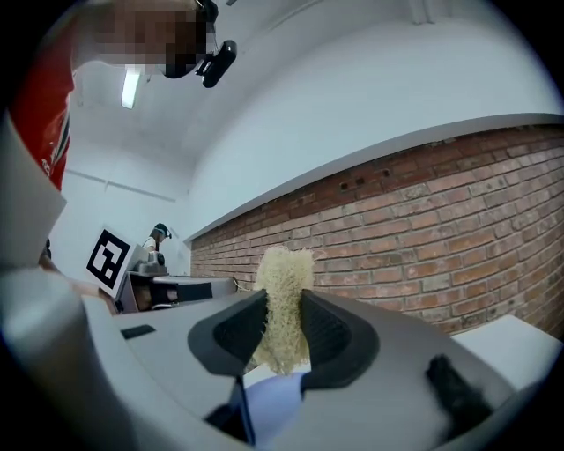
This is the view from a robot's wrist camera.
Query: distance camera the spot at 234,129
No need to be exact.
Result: 131 centimetres
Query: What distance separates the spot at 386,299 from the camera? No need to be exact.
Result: 39 centimetres
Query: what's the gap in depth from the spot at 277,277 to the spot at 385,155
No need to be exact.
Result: 37 centimetres
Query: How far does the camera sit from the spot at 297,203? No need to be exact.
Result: 75 centimetres
